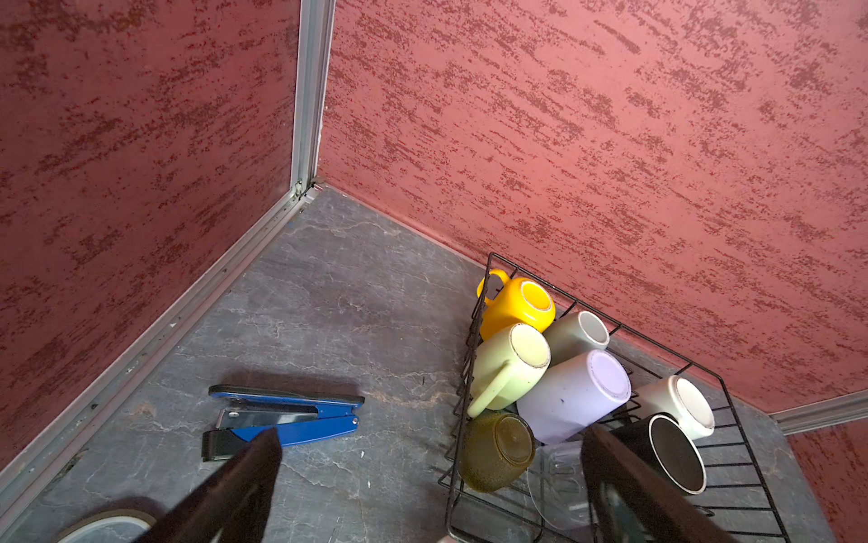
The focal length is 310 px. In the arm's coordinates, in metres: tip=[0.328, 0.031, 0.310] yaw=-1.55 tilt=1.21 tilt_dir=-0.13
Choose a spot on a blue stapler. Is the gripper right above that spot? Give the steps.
Blue stapler: at (308, 417)
Where the gripper would land: (315, 524)
Error right in the picture: about -0.029 m
Error up in the picture: about 0.084 m
Picture right, in the arm's axes = (cos(yaw), sin(yaw)) = (cos(-1.55), sin(-1.55)) = (0.021, -1.000)
Picture up, in the arm's axes = (-sin(yaw), cos(yaw)) = (1.000, 0.021)
Move = error right * picture right + error up * picture up = -0.029 * (0.021, -1.000) + 0.084 * (1.000, 0.021) = (0.083, 0.031) m
New position = tip + move = (0.328, 0.031) + (0.083, 0.031) = (0.411, 0.062) m
Length of the move = sqrt(0.083^2 + 0.031^2) = 0.089 m
Lined up (within 0.02 m)? 0.089 >= 0.02, so no
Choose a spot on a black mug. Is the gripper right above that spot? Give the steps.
Black mug: at (655, 438)
Where the gripper would land: (315, 524)
Error right in the picture: about 0.365 m
Error up in the picture: about 0.074 m
Picture right, in the arm's axes = (cos(yaw), sin(yaw)) = (cos(-1.55), sin(-1.55)) = (0.021, -1.000)
Picture up, in the arm's axes = (-sin(yaw), cos(yaw)) = (1.000, 0.021)
Move = error right * picture right + error up * picture up = 0.365 * (0.021, -1.000) + 0.074 * (1.000, 0.021) = (0.082, -0.363) m
New position = tip + move = (0.328, 0.031) + (0.082, -0.363) = (0.410, -0.332) m
Length of the move = sqrt(0.082^2 + (-0.363)^2) = 0.372 m
Lined up (within 0.02 m)? 0.372 >= 0.02, so no
